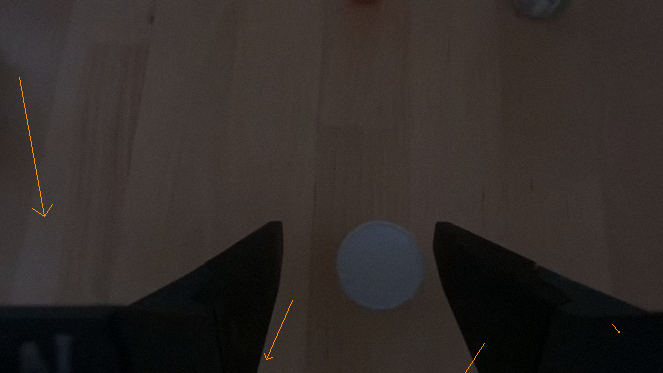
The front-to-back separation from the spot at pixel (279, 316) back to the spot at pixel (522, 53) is 0.03 m.
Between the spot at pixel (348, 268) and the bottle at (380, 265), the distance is 0.01 m.
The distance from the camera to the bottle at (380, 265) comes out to 0.10 m.
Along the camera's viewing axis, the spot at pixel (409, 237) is 0.10 m out.
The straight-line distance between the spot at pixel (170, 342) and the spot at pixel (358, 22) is 0.18 m.
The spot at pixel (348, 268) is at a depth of 0.10 m.
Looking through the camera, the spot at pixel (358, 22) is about 0.18 m away.
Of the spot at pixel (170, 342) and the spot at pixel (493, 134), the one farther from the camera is the spot at pixel (493, 134).
